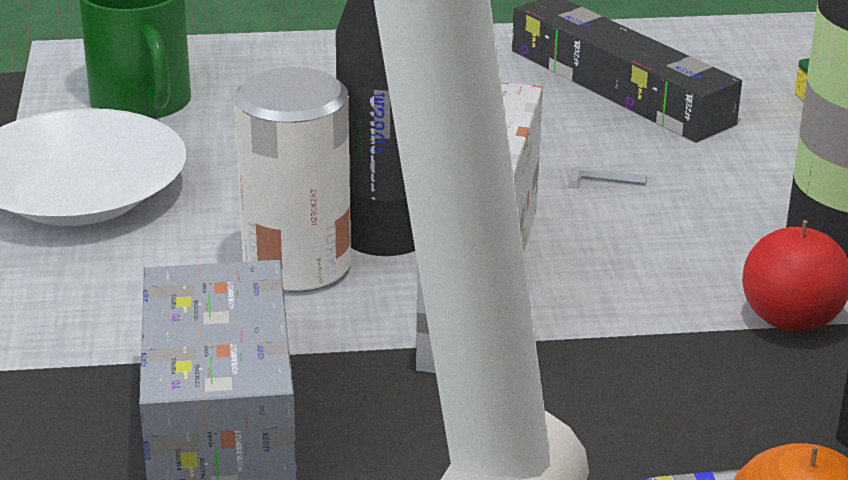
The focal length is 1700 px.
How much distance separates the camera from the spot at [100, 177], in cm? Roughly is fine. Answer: 113 cm
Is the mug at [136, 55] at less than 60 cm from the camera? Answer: no
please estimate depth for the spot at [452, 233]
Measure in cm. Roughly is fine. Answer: 61 cm
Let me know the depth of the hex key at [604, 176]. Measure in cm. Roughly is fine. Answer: 114 cm
